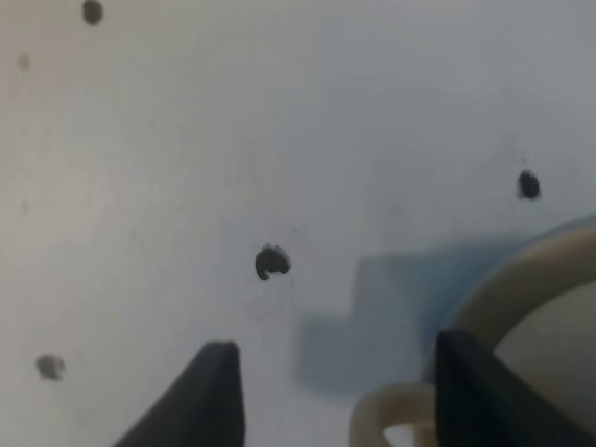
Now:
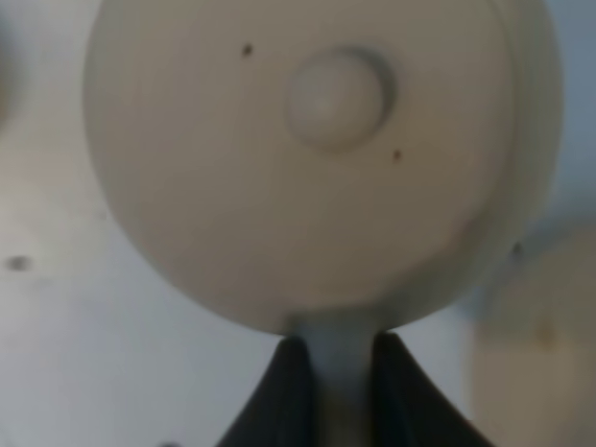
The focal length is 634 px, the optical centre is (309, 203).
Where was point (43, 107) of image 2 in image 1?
out of view
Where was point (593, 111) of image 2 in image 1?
out of view
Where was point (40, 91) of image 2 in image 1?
out of view
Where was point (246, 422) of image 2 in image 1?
on the gripper
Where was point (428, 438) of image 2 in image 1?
on the gripper
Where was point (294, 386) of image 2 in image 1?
on the gripper
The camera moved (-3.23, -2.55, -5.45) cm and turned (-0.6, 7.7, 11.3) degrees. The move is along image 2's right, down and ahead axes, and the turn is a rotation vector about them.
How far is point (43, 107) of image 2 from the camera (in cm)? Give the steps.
Same point in image 1: out of view, so can't triangulate
Depth by eye ≈ 21.7 cm
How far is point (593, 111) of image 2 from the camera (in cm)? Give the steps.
Same point in image 1: out of view, so can't triangulate
Depth by eye ≈ 23.0 cm
